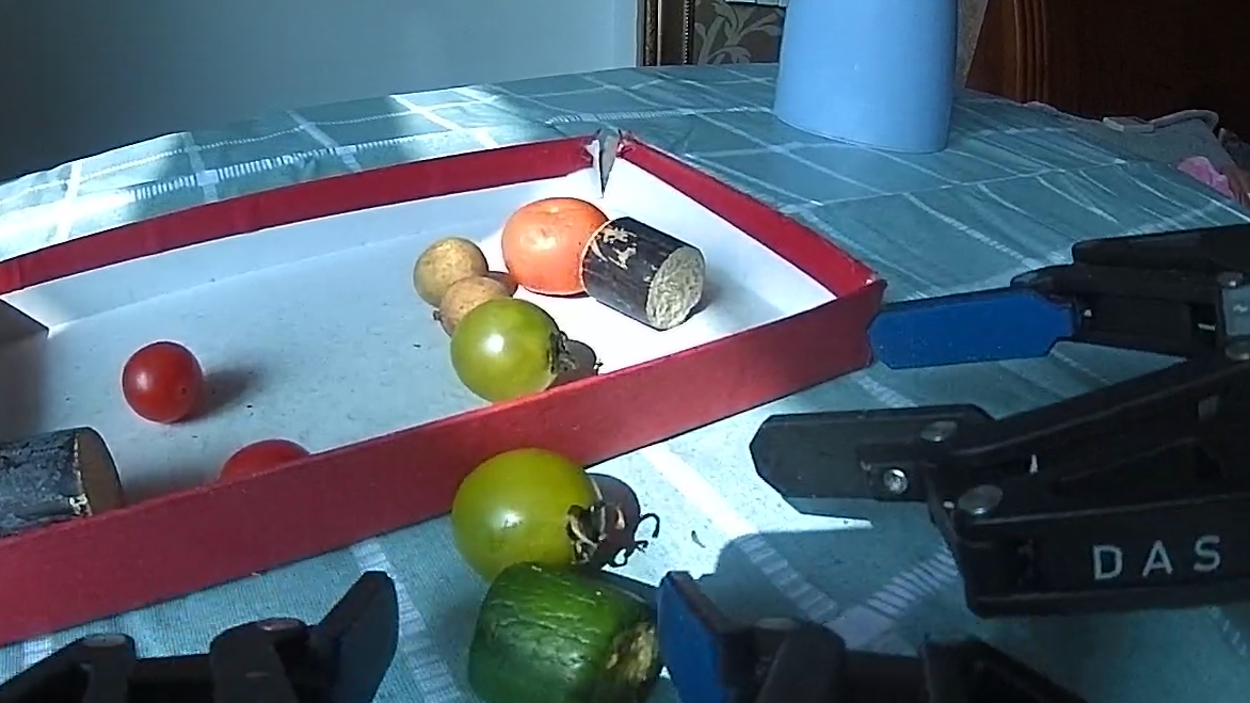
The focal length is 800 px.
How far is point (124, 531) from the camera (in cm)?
15.9
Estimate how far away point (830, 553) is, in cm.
19.4
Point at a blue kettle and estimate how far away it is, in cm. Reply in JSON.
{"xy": [871, 5], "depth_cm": 49.6}
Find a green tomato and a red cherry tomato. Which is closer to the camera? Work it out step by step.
Green tomato: at (516, 507), depth ≈ 17.0 cm
Red cherry tomato: at (161, 377), depth ≈ 22.6 cm
Depths: 17.0 < 22.6
Answer: green tomato
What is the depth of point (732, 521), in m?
0.206
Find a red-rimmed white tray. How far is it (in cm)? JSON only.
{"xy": [309, 329], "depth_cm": 28.8}
